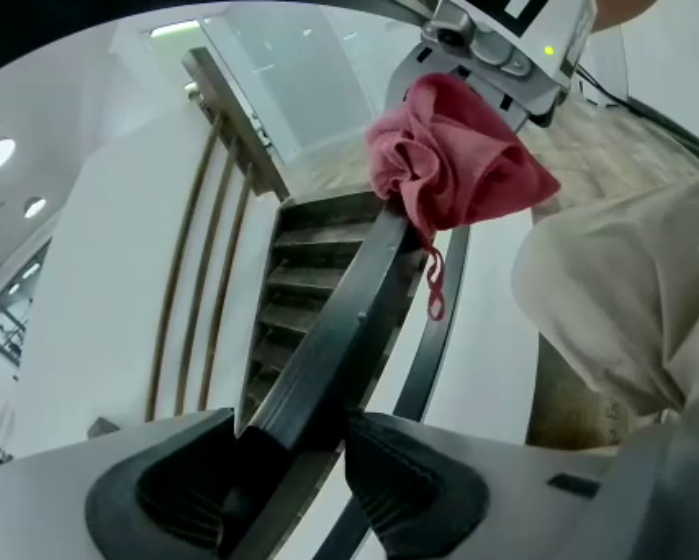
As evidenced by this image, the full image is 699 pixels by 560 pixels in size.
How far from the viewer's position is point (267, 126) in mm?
3128

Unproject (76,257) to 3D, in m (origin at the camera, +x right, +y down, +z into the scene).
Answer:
(-1.394, -0.145, 0.816)

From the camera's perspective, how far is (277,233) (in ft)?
5.821

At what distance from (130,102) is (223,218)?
2.290 meters

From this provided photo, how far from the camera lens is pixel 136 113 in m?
1.930

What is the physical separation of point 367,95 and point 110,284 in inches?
129.91

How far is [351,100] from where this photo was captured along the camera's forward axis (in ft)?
9.419

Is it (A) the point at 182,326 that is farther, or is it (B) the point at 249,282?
(B) the point at 249,282

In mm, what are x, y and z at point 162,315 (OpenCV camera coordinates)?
(-1111, 206, 1217)

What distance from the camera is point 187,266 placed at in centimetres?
134.8

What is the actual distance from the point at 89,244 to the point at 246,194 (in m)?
1.092

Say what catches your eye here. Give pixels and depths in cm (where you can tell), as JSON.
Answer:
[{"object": "staircase", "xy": [302, 275], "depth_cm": 153.2}, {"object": "glass panel", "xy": [292, 79]}]

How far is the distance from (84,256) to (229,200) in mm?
998

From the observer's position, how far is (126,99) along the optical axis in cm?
178.6

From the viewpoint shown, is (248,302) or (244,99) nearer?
(248,302)

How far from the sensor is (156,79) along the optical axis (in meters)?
1.725

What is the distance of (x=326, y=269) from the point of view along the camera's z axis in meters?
1.489

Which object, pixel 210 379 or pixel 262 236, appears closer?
pixel 210 379
